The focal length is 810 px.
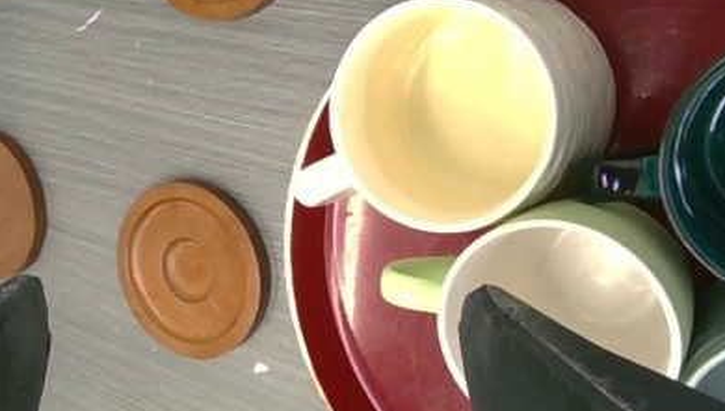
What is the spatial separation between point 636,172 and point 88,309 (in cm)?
38.2

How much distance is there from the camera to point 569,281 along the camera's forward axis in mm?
294

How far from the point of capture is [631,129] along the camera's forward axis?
36.4 centimetres

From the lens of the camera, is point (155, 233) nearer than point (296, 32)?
No

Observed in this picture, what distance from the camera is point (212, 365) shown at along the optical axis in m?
0.496

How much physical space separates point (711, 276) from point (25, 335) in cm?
28.6

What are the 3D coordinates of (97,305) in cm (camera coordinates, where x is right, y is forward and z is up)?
(-18.1, 53.3, -6.9)

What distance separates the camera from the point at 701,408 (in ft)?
0.301

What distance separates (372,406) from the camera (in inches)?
17.49

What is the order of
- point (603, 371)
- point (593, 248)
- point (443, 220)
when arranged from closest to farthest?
point (603, 371), point (593, 248), point (443, 220)

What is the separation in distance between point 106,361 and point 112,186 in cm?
12.4

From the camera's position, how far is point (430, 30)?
1.124ft

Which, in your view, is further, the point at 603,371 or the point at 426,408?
the point at 426,408

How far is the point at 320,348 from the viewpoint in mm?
436

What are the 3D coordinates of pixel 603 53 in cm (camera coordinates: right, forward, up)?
(10.1, 35.3, 6.5)

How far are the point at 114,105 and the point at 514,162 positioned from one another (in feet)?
0.890

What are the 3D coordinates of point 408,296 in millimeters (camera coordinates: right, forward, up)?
(17, 325, -36)

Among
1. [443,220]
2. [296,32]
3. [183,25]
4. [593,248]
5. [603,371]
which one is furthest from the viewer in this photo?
[183,25]

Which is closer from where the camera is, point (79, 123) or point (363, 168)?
point (363, 168)

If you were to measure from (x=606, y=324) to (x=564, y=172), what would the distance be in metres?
0.060

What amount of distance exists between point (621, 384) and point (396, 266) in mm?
238

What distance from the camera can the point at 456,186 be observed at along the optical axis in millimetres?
346

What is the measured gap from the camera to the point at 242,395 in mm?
489
